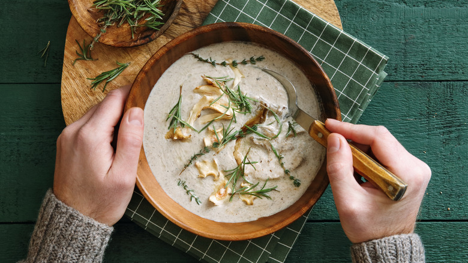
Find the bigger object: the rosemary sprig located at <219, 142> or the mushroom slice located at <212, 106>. In the comparison of the rosemary sprig located at <219, 142> and the mushroom slice located at <212, 106>, the larger is the rosemary sprig.
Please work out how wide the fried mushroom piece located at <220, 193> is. Edge to edge, the fried mushroom piece located at <220, 193> spans 19 mm.
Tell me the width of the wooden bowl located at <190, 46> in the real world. Side to side, the width of the wooden bowl located at <190, 46> is about 230 mm.
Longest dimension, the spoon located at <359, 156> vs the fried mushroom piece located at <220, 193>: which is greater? The larger object between the spoon located at <359, 156> and the fried mushroom piece located at <220, 193> turns out to be the spoon.
